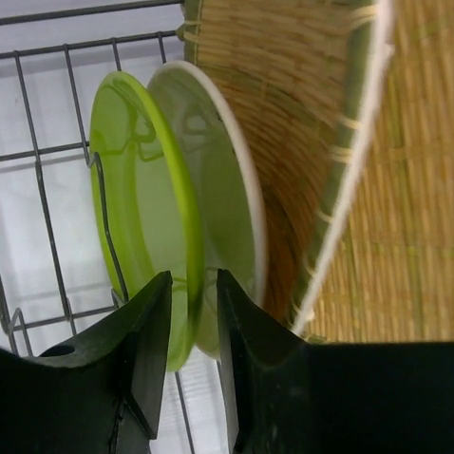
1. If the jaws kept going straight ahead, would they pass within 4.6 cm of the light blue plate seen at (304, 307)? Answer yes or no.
This photo doesn't show any light blue plate.
2. How much more forward travel do the fingers need to be level with the racked lime-green plate seen at (139, 190)? (Unit: cm)
About 7 cm.
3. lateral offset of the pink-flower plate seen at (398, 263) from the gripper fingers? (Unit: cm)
I don't see a pink-flower plate.
